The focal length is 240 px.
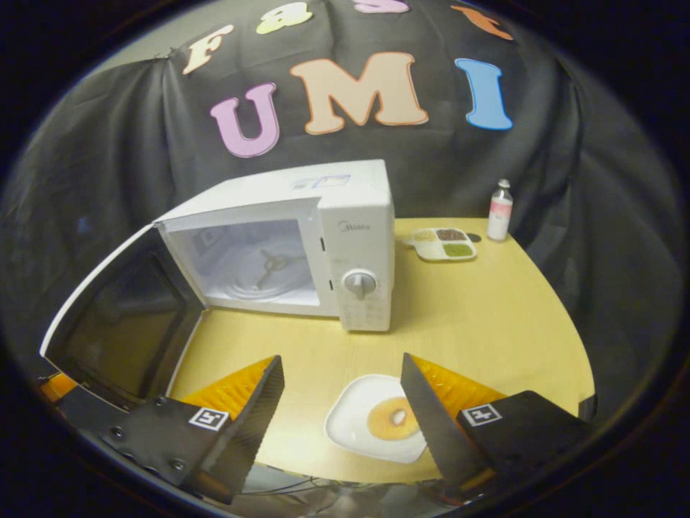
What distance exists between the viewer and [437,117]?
0.47 metres

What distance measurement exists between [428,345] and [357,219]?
0.24 m

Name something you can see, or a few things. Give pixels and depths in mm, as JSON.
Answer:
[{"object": "small bottle", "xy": [499, 210], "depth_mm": 468}, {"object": "fried egg", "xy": [379, 421], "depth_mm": 208}, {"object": "white microwave", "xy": [355, 237], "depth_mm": 250}]

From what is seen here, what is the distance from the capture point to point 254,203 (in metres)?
0.27

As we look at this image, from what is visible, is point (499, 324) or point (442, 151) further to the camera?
point (442, 151)

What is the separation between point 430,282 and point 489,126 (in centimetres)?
54.5

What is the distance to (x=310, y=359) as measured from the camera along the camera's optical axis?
0.32 meters

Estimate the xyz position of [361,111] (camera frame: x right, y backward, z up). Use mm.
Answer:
(50, -503, 463)

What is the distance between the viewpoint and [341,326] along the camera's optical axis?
0.38 m

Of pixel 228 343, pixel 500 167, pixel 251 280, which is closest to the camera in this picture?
pixel 228 343

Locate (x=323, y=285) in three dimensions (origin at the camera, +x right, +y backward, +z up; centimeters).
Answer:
(-3.3, -34.4, -4.5)

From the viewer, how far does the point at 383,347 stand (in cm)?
32.6

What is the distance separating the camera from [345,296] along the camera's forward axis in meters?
0.31

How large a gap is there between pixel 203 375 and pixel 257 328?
0.15 meters

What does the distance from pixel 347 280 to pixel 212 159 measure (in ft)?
2.42

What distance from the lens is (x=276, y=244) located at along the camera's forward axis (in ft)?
1.81

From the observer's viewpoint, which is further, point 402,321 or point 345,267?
point 402,321

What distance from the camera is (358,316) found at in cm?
32.8
